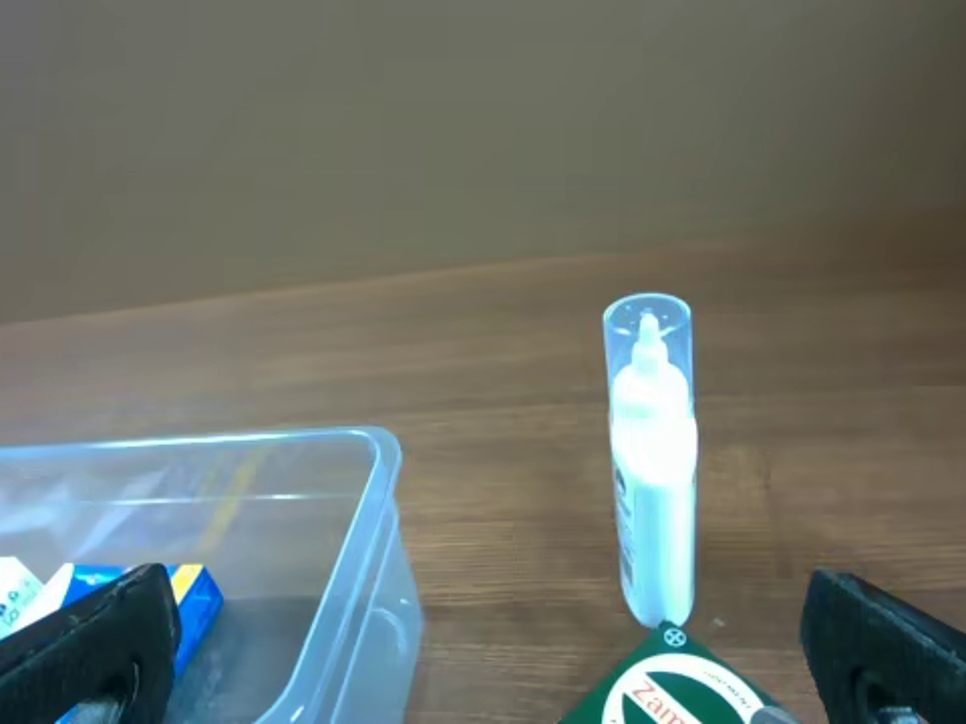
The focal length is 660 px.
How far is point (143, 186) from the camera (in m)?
0.600
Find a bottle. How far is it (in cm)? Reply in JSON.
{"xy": [649, 318], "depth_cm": 21.1}
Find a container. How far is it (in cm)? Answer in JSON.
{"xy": [264, 505], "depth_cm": 29.6}
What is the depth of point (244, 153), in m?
0.577
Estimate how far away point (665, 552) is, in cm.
23.8
